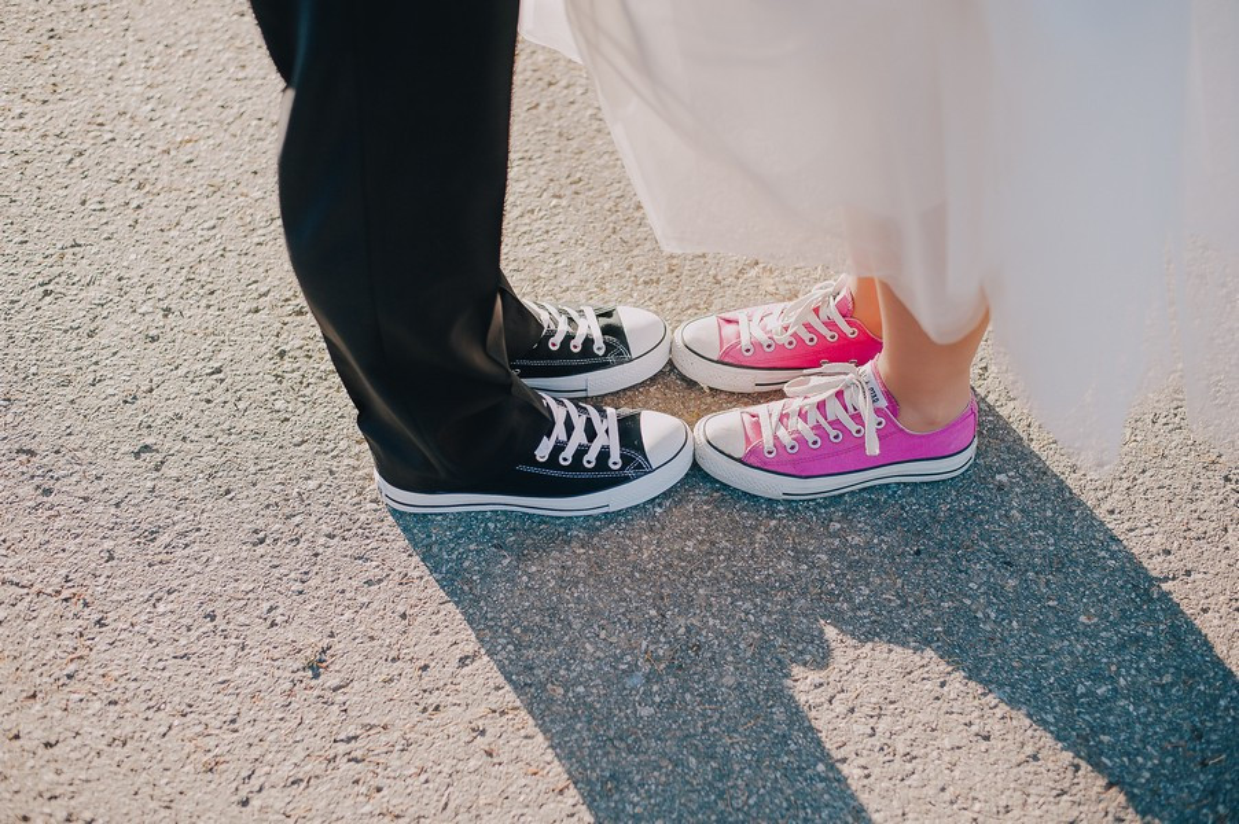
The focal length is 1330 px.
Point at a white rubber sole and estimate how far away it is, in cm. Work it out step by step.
Location: (547, 504)
Edge pixels: (388, 504), (687, 471)
Size in pixels = √((687 - 388)² + (504 - 471)²) = 301 px
Real size ≈ 27.4 cm
Distance = focal length × real size / size in pixels = 1330 × 27.4 / 301 = 121.1 cm
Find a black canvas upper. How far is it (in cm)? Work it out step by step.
Location: (576, 359)
Edge pixels: (514, 371), (627, 335)
Size in pixels = √((627 - 514)² + (371 - 335)²) = 119 px
Real size ≈ 11.4 cm
Distance = focal length × real size / size in pixels = 1330 × 11.4 / 119 = 127.4 cm
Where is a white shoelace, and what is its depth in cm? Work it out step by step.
Location: (812, 405)
Edge pixels: (758, 423), (872, 398)
Size in pixels = √((872 - 758)² + (423 - 398)²) = 117 px
Real size ≈ 10.7 cm
Distance = focal length × real size / size in pixels = 1330 × 10.7 / 117 = 121.6 cm
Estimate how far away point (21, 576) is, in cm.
120.2
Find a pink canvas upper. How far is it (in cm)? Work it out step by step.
Location: (853, 445)
Edge pixels: (746, 451), (974, 429)
Size in pixels = √((974 - 746)² + (451 - 429)²) = 229 px
Real size ≈ 20.8 cm
Distance = focal length × real size / size in pixels = 1330 × 20.8 / 229 = 120.8 cm
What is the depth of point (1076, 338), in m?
0.985
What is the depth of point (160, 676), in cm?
114.3
